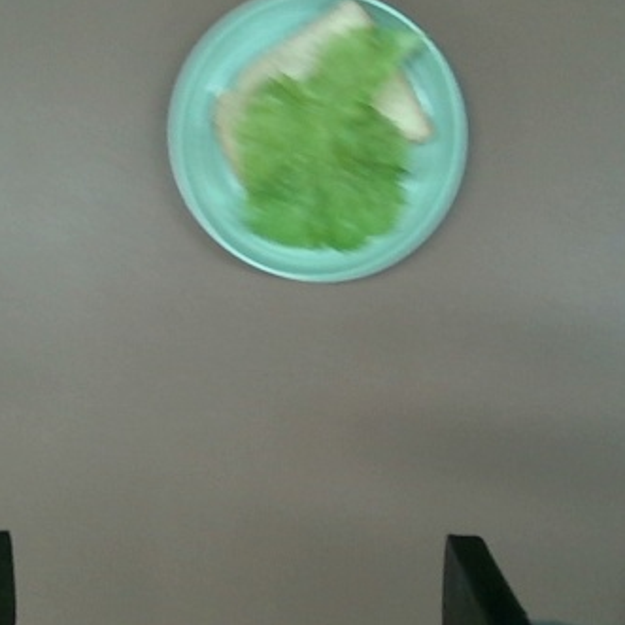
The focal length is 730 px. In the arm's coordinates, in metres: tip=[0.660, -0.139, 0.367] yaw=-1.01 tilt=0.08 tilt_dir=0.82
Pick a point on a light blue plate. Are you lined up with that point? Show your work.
Light blue plate: pixel (257, 25)
Where the gripper would land: (272, 383)
Offset right in the image: about -0.004 m
Offset up in the image: about 0.252 m
Image right, in the arm's axes = (cos(yaw), sin(yaw)) = (cos(-1.01), sin(-1.01)) = (0.532, -0.847)
Image up, in the arm's axes = (-sin(yaw), cos(yaw)) = (0.847, 0.532)
Move = offset right * image right + offset up * image up = -0.004 * (0.532, -0.847) + 0.252 * (0.847, 0.532) = (0.211, 0.137) m
New position = tip + move = (0.660, -0.139) + (0.211, 0.137) = (0.871, -0.002) m
Distance to move = sqrt(0.211^2 + 0.137^2) = 0.252 m
Lined up (within 0.02 m)? 0.252 >= 0.02, so no
